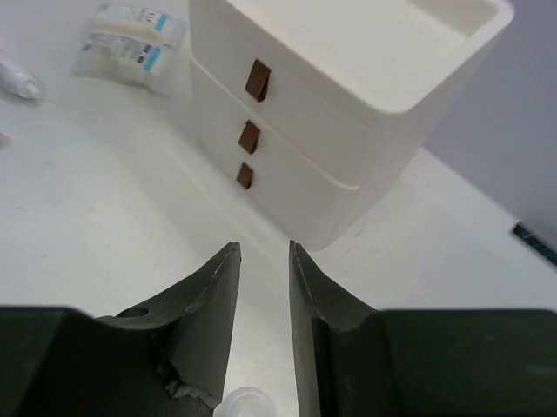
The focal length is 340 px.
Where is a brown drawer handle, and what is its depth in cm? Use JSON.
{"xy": [258, 82], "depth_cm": 32.7}
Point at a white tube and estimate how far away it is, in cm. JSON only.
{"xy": [18, 82], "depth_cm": 50.4}
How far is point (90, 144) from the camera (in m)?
0.504
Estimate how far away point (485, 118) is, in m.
0.505
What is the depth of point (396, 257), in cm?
48.0
